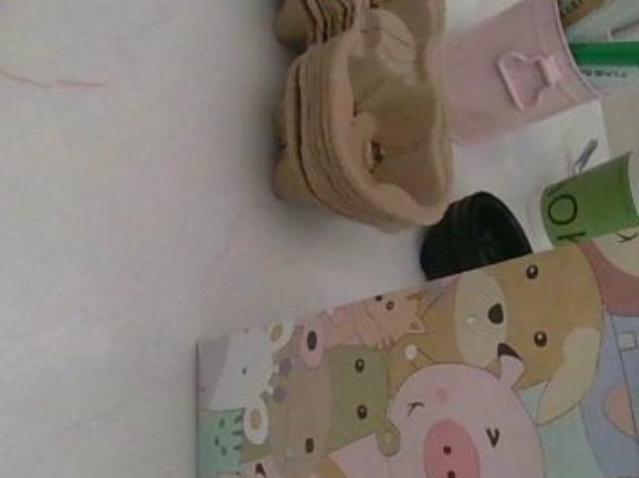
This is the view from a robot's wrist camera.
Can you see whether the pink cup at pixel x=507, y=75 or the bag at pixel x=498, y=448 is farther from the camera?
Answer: The pink cup
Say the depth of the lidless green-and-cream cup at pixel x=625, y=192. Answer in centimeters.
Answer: 58.9 cm
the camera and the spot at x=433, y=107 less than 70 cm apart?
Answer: Yes
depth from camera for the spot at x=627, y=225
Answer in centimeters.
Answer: 59.1 cm
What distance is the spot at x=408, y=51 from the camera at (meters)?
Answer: 0.432 m
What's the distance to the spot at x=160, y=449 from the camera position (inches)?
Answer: 13.1 in
